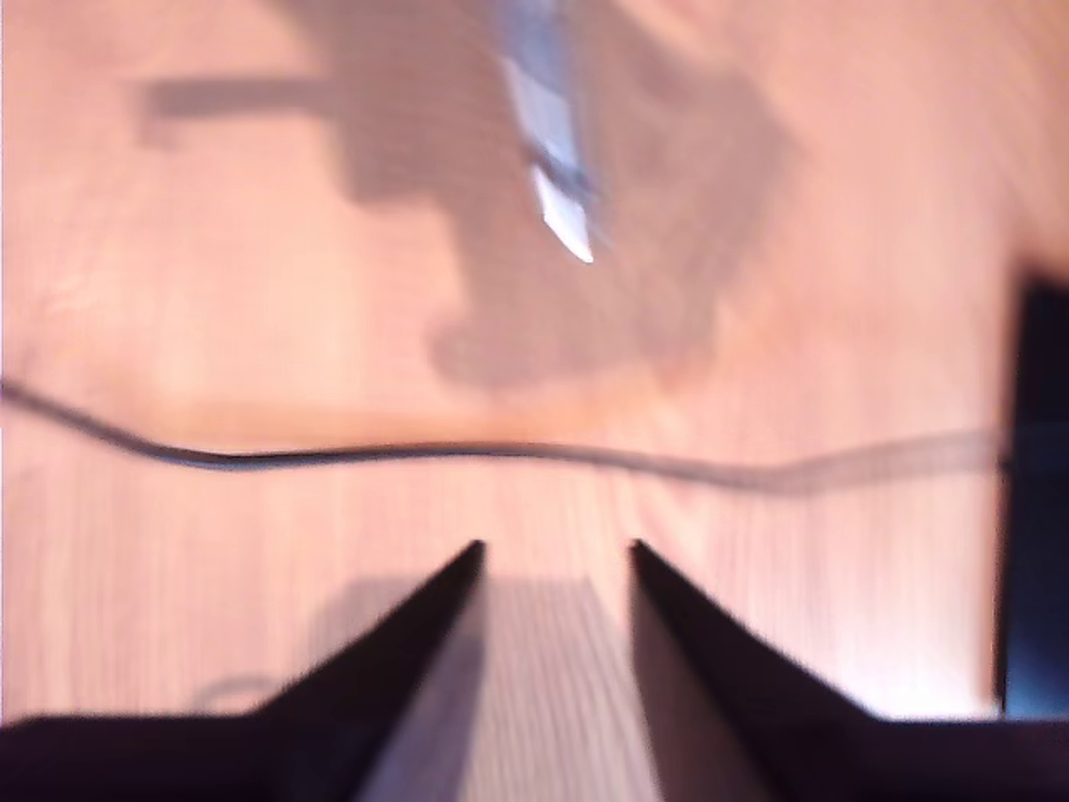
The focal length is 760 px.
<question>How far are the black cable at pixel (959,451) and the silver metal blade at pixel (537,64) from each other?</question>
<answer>roughly 8.4 in</answer>
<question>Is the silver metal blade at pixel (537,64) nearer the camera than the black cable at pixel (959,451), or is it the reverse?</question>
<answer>the silver metal blade</answer>
